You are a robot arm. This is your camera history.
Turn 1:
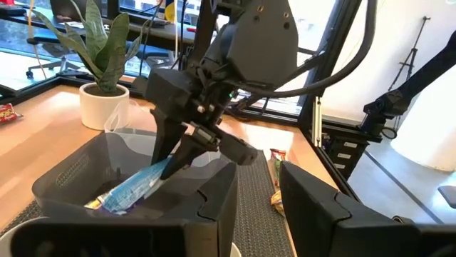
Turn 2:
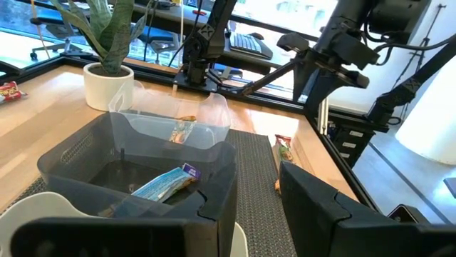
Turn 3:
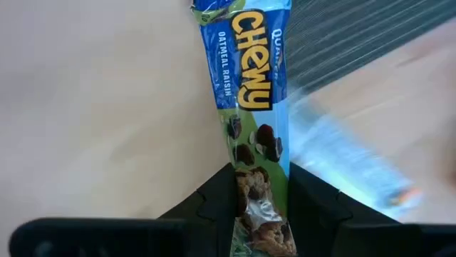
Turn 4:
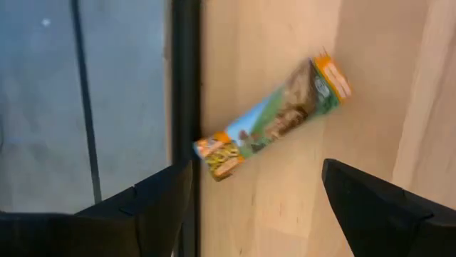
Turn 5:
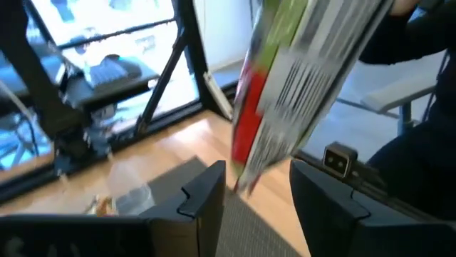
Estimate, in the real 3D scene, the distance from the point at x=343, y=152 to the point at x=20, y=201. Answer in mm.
~658 mm

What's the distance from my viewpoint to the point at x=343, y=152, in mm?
~377 mm

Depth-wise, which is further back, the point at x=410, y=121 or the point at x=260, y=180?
the point at x=410, y=121

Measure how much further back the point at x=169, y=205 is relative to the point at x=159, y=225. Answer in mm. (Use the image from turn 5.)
~25 mm

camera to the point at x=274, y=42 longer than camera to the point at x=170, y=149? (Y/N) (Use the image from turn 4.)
N

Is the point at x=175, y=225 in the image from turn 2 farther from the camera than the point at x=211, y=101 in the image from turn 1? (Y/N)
N

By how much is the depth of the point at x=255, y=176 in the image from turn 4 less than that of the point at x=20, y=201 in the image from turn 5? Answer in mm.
299 mm

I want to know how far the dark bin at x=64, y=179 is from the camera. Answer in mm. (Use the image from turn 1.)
~265 mm

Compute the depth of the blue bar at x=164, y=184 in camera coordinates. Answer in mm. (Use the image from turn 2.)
~313 mm

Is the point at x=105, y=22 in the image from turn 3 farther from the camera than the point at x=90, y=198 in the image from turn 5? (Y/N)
N

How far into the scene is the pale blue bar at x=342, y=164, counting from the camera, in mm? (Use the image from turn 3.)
~152 mm

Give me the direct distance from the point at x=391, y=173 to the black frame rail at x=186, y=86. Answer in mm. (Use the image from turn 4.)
~162 mm

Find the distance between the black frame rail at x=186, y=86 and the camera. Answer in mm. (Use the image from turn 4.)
~186 mm

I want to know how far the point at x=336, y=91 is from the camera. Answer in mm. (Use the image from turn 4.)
~153 mm

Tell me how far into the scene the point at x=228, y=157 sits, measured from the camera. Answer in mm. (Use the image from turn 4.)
~179 mm

